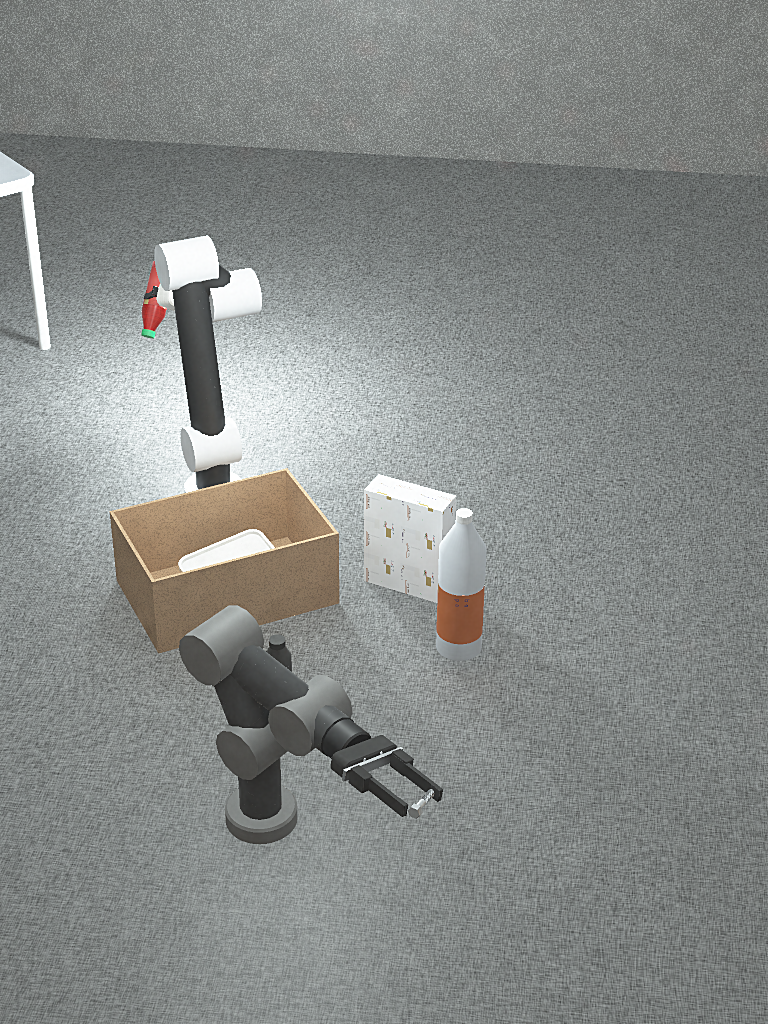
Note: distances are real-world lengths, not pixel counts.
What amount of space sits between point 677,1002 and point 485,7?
131.90 inches

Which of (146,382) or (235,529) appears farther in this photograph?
(146,382)

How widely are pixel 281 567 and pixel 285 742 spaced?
60.4 cm

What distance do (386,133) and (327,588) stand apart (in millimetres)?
2378

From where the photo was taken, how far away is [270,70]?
515.8 cm

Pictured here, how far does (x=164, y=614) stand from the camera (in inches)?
122.92

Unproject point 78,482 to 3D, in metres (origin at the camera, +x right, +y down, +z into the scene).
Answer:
(-0.677, -0.065, 3.662)

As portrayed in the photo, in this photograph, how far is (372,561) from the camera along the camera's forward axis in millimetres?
3325

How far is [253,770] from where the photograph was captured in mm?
2651

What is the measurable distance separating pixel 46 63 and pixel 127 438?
6.423 ft

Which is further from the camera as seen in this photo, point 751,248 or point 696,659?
point 751,248

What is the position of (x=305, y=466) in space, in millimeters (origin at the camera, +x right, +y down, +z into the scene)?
(-177, -103, 3723)

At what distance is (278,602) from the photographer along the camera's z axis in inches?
127.18

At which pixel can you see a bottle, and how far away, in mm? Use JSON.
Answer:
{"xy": [461, 590], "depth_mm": 3060}

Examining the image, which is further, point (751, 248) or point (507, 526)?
point (751, 248)

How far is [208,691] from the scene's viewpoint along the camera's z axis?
307.4 cm

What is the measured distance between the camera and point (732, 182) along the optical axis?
509.4cm

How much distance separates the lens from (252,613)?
126.61 inches
